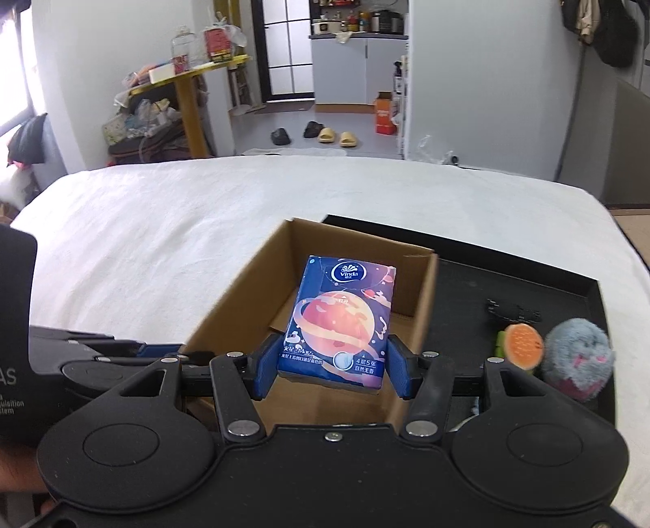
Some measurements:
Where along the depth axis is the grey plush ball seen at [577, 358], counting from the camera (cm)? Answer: 19.9
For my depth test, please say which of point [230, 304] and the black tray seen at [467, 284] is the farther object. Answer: black tray seen at [467, 284]
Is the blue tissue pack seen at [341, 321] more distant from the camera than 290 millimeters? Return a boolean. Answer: false
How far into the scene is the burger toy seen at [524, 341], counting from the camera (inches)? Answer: 9.4
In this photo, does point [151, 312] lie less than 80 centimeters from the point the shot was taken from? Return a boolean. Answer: true
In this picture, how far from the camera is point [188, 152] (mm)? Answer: 1250
